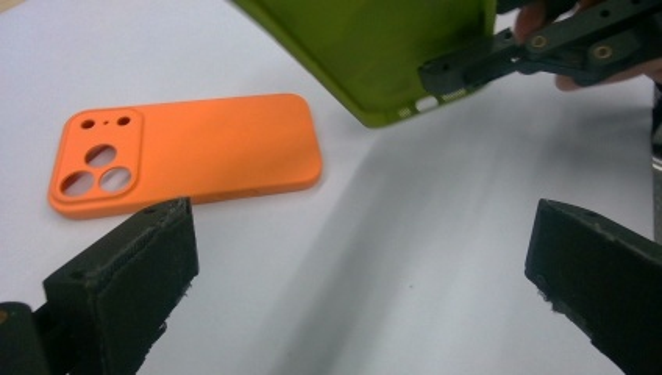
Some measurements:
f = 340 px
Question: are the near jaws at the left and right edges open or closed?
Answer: The near jaws are open, with a wide gap between them.

Question: From the camera's point of view, is pixel column 363, row 311 or the green case seen at column 375, row 53 farther away?
Answer: Pixel column 363, row 311

Question: Say the depth of pixel column 325, row 266.
Answer: 7.4 inches

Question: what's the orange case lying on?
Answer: The orange case is lying on a plain white surface.

Question: How far away from the viewer does pixel column 594, row 97 sit?
Answer: 11.5 inches

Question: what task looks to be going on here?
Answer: Phone cases are being picked up or placed with a gripper.

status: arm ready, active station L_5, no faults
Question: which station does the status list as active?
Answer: Station L_5

Question: What's the range from the camera to the orange case seen at column 188, row 153?
Answer: 8.1 inches

